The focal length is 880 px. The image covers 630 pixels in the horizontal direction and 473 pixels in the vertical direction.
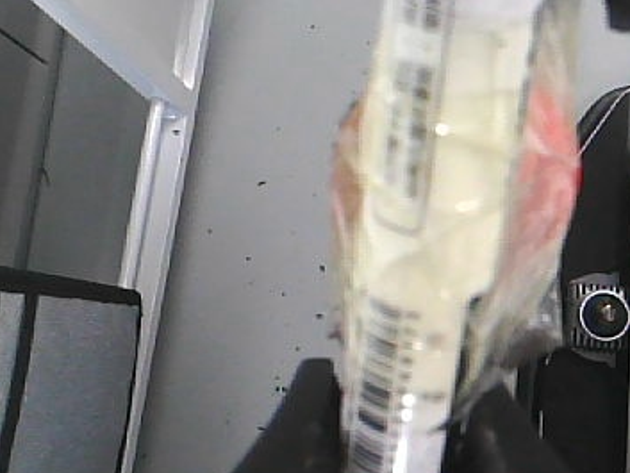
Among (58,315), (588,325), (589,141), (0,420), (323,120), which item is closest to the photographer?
(0,420)

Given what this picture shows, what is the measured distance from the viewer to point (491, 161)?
80mm

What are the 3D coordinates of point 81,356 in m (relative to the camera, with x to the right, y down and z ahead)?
(-0.130, 0.066, 0.518)

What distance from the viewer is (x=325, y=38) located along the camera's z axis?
1.073 meters

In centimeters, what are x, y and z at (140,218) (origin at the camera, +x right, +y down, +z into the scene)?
(-12.1, -1.3, 62.9)

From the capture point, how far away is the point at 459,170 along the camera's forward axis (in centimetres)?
8.0

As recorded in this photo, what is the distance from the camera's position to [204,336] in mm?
1037

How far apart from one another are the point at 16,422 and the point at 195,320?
58.7 cm

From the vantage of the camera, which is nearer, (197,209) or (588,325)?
(588,325)

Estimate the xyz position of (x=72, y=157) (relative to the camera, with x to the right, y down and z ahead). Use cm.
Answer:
(-28.3, -9.4, 106.7)

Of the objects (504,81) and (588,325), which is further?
(588,325)

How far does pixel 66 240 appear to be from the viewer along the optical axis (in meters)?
1.057

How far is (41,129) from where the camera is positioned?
1.042 m

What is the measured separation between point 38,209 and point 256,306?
0.277 metres

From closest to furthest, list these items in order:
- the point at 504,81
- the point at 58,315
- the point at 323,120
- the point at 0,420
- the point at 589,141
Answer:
the point at 504,81, the point at 0,420, the point at 58,315, the point at 589,141, the point at 323,120

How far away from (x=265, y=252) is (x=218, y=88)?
0.211 metres

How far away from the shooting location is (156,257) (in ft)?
2.130

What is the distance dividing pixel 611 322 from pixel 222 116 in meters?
0.517

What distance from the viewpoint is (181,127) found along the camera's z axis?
672mm

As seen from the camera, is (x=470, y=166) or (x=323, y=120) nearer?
(x=470, y=166)

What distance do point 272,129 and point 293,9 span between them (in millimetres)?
155

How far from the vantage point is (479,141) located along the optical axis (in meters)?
0.079

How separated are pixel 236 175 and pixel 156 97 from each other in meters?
0.440
